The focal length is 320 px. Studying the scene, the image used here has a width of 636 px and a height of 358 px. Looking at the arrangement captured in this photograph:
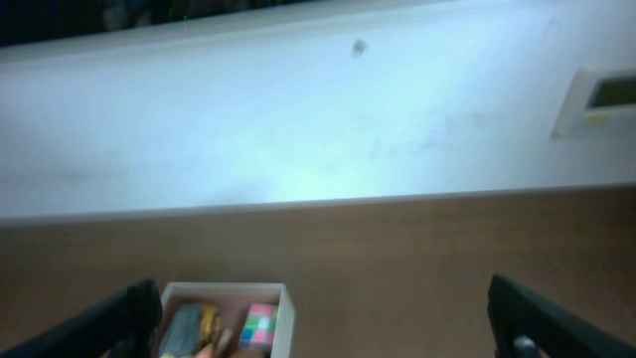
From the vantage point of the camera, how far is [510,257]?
0.555 m

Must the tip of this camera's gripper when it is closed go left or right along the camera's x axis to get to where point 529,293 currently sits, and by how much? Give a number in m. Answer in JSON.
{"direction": "right", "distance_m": 0.054}

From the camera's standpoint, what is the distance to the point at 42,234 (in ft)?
2.542

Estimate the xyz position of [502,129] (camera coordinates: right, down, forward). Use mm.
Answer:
(344, -88, 589)

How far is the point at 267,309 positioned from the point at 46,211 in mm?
692

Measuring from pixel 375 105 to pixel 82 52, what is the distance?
0.508 metres

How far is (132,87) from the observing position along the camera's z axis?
0.577m

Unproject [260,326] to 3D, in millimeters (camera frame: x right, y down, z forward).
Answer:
(-79, 216, 466)

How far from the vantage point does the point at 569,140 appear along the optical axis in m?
0.587

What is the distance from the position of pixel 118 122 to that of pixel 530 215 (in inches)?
32.28

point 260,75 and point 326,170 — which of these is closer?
point 260,75

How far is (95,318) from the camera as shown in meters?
0.069

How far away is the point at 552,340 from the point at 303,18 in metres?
0.507

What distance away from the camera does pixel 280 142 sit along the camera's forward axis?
0.643 metres

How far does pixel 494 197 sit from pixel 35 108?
3.040 feet

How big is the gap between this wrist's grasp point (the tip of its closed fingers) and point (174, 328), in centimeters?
46.6

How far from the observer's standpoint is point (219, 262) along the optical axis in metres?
0.637

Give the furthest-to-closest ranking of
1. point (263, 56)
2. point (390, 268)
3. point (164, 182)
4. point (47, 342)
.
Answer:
point (164, 182), point (390, 268), point (263, 56), point (47, 342)

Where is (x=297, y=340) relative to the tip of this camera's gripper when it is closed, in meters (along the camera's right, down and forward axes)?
(-0.027, 0.219, 0.406)

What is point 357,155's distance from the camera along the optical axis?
0.653 metres

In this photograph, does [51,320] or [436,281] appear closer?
[436,281]

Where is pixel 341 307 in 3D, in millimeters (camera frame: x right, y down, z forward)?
(43, 215, 531)

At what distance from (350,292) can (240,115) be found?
0.376 m

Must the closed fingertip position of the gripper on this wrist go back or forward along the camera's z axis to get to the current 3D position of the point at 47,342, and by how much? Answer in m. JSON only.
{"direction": "back", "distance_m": 0.035}

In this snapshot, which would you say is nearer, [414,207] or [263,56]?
[263,56]

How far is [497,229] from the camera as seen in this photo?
1.978 ft

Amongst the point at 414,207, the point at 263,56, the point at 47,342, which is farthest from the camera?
the point at 414,207
